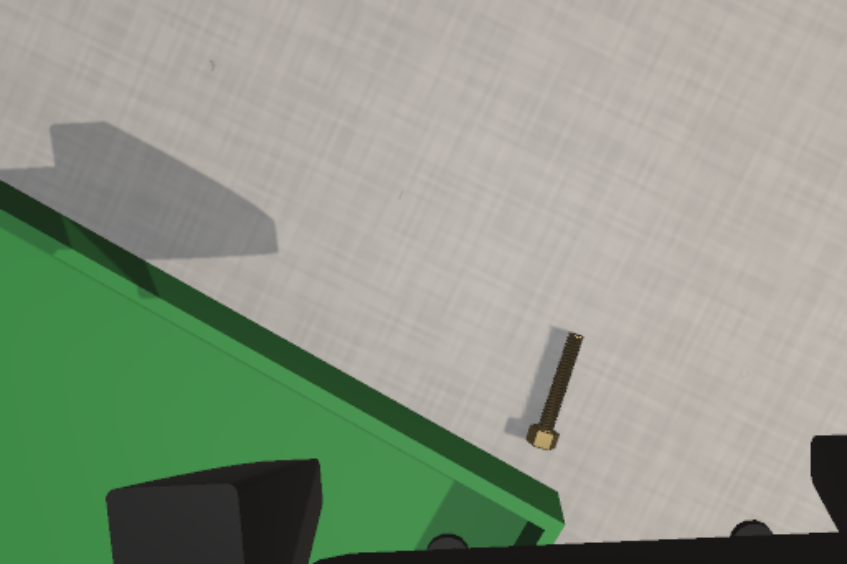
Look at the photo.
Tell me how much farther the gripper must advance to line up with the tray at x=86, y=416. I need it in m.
0.105 m.
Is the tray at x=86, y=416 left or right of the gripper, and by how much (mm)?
Left 130 mm.
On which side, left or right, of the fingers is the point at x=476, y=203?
Left.
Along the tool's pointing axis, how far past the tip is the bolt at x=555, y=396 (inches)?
4.0 in.
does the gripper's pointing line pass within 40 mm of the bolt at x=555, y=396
Yes.
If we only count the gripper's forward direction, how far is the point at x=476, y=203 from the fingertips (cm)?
11.1 cm.
